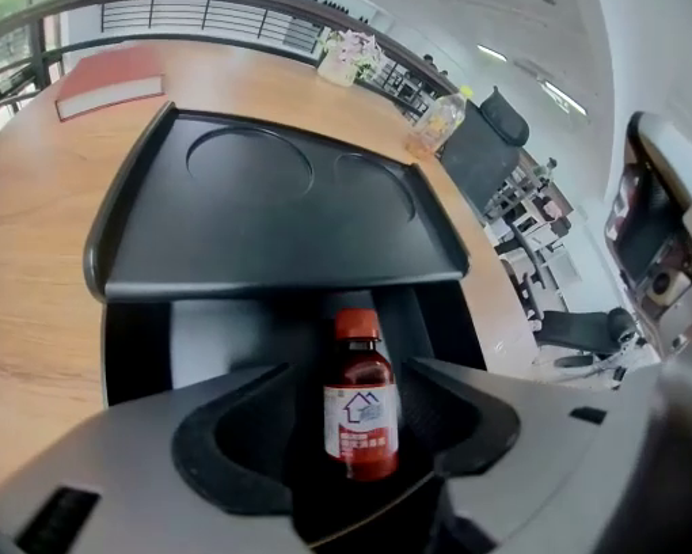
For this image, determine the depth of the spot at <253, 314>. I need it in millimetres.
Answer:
136 millimetres
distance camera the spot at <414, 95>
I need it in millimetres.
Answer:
3402 millimetres
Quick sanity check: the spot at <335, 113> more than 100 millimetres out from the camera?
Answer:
yes
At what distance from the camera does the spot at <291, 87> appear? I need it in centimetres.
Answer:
34 centimetres
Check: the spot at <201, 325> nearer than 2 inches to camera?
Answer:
no
